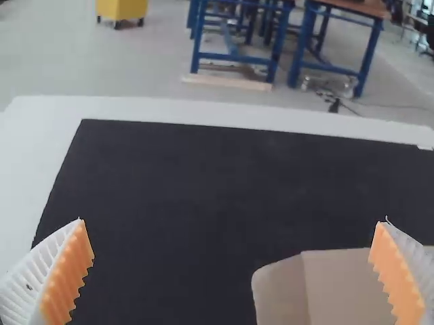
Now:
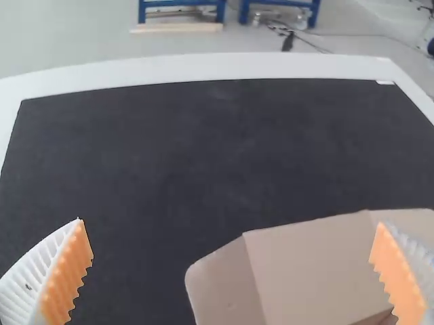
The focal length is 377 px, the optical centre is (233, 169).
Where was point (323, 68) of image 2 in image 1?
[370, 131]
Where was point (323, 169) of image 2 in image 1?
[366, 218]
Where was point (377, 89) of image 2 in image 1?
[417, 153]
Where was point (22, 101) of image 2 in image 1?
[82, 120]
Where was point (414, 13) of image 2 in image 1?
out of view
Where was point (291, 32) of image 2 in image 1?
[337, 100]
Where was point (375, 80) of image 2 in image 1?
[416, 145]
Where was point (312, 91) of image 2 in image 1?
[360, 150]
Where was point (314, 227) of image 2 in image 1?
[362, 254]
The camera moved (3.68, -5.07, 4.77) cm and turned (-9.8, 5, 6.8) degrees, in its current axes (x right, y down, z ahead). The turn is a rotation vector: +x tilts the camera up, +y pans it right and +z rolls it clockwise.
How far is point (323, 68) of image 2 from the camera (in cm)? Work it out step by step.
Same point in image 1: (370, 131)
Lens distortion: too large to triangulate
Depth: about 97.6 cm
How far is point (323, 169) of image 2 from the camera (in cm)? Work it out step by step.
Same point in image 1: (366, 218)
Lens distortion: too large to triangulate
Depth: about 66.3 cm
